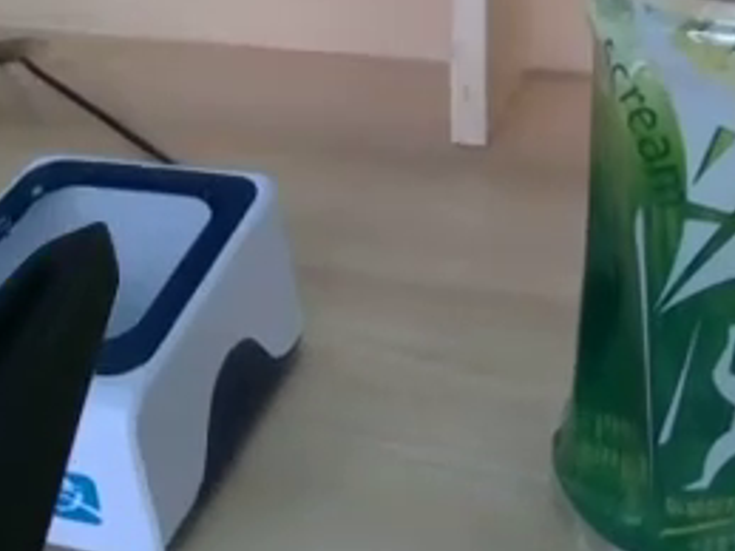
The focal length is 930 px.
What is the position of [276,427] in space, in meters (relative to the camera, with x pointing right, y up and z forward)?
(-0.032, -0.054, 0.328)

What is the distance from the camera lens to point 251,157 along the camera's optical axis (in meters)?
0.48

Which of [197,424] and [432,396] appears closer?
[197,424]

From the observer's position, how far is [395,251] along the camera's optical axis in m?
0.41

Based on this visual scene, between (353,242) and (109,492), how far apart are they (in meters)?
0.19

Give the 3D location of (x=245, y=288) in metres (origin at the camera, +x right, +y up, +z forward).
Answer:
(-0.038, -0.004, 0.293)

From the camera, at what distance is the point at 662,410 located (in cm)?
20.8

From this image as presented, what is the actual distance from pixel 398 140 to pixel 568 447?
10.63 inches

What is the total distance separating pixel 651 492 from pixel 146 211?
0.599ft

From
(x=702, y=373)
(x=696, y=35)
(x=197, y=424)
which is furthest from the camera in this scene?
(x=197, y=424)

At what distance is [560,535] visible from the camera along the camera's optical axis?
11.30 inches

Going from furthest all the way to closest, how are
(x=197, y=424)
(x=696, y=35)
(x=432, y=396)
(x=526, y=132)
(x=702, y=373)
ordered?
(x=526, y=132)
(x=432, y=396)
(x=197, y=424)
(x=702, y=373)
(x=696, y=35)

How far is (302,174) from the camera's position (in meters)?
0.47

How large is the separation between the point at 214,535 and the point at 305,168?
0.22m

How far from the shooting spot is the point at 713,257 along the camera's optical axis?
0.602 ft

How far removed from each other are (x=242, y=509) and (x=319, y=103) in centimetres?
28.3

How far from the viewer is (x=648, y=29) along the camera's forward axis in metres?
0.17

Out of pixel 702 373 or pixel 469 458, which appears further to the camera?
pixel 469 458

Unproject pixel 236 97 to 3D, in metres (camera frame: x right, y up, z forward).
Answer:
(-0.075, 0.103, 0.544)

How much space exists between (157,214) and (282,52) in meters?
0.31

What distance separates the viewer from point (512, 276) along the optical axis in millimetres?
384

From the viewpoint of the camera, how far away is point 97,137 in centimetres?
52.2
